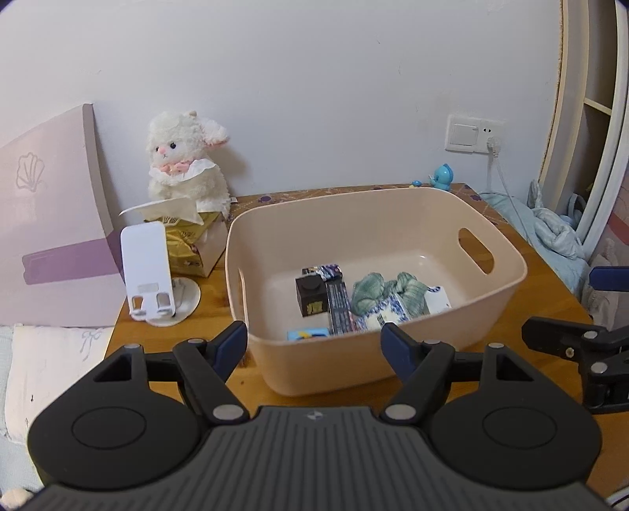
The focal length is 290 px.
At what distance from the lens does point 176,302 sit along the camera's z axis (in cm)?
37.1

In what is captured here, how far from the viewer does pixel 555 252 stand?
547mm

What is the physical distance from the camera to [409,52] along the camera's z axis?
0.469 metres

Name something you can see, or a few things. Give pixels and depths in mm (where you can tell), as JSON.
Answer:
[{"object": "black cube", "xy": [311, 296], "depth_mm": 337}, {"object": "dark long box", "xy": [338, 303], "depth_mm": 351}, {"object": "gold tissue box", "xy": [189, 240], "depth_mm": 388}, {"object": "beige plastic bin", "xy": [507, 275], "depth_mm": 278}, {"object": "small blue card", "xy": [308, 334]}, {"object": "white phone stand", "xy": [148, 271], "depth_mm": 315}]

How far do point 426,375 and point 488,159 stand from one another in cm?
76.6

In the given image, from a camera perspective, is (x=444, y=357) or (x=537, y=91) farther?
(x=537, y=91)

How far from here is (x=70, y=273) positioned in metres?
0.530

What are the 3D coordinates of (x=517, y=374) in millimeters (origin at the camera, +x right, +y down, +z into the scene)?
(64, 37, 71)

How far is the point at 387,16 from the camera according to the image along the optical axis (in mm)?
418

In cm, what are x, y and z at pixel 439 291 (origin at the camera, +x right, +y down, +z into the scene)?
(14.9, 4.1, 33.1)

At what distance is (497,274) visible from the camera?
29.9cm

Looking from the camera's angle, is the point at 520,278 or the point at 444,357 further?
the point at 520,278

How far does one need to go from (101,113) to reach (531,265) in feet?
2.926

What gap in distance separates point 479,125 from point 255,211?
1.926 feet

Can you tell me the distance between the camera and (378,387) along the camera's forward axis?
0.919ft

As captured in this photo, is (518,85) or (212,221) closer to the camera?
(212,221)

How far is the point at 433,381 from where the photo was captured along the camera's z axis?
2.84 inches

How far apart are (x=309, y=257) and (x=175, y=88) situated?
0.425 meters
